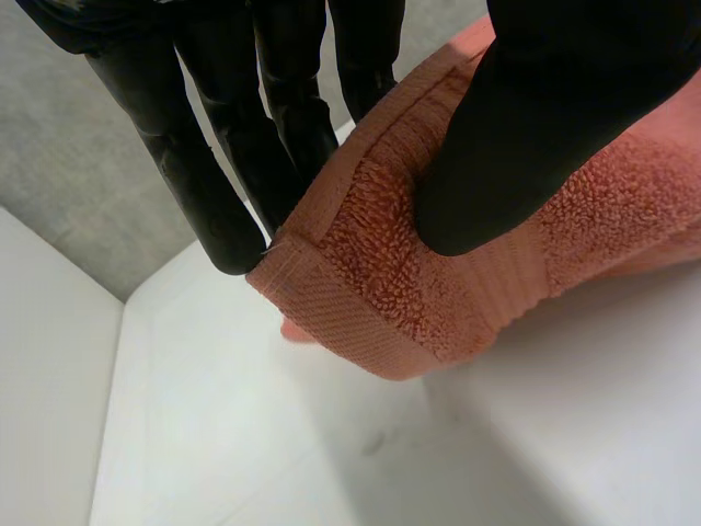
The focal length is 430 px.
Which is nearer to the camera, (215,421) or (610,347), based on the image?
(610,347)

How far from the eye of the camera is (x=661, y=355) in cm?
21.6

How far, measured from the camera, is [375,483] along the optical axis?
25.0cm

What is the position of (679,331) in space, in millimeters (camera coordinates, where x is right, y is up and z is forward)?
(169, -33, 219)

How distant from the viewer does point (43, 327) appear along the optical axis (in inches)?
20.07

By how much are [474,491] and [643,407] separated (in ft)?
0.30

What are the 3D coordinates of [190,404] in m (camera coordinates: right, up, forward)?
(-0.154, -0.132, 0.408)

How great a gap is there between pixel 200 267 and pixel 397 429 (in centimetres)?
45.8

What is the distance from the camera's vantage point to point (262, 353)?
1.310 ft

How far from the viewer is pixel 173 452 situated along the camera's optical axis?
1.226 feet

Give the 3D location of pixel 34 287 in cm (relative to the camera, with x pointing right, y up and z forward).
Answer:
(-40.9, -2.7, 55.0)

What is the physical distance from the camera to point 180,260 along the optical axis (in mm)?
716

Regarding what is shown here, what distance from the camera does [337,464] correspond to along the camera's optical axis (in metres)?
0.27

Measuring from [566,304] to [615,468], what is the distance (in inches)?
3.95

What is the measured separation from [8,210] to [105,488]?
1.528 ft

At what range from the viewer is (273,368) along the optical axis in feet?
1.23

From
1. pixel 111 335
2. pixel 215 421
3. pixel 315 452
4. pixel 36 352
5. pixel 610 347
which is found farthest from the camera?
pixel 111 335

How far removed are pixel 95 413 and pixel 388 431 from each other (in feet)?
1.24

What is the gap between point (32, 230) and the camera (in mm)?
643

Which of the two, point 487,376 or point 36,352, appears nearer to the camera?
point 487,376

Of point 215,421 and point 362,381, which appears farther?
point 215,421

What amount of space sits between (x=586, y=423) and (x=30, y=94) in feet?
2.44

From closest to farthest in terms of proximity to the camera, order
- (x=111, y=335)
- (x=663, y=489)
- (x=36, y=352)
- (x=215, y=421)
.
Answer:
(x=663, y=489) → (x=215, y=421) → (x=36, y=352) → (x=111, y=335)
